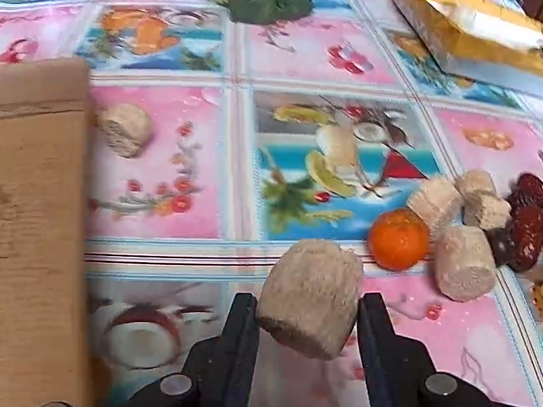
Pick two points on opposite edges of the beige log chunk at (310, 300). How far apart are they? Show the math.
Actual size ≈ 3.4 cm
Endpoints: (291, 346), (335, 244)
Apparent size = √((335 − 291)² + (346 − 244)²) = 111 px
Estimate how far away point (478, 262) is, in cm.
18.2
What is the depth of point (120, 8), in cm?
34.6
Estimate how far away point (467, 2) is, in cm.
49.4
